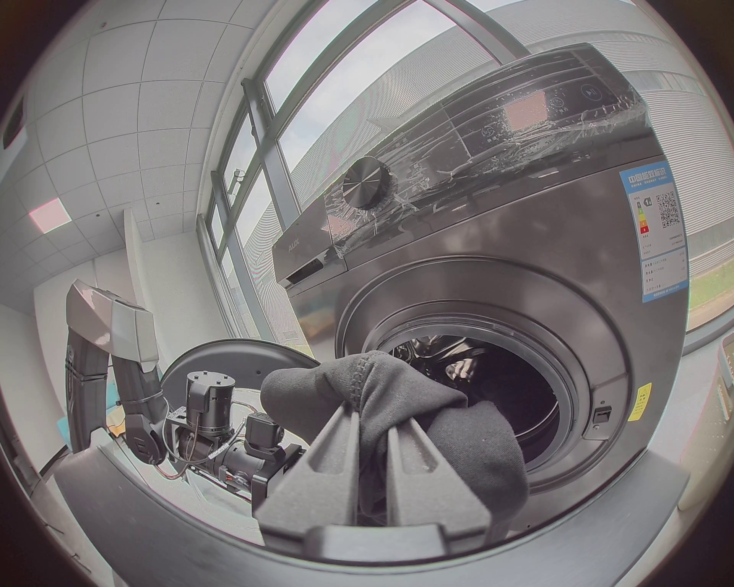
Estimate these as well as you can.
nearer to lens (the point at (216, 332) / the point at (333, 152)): the point at (333, 152)
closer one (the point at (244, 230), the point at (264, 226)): the point at (264, 226)
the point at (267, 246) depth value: 1.78 metres
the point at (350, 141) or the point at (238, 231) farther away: the point at (238, 231)
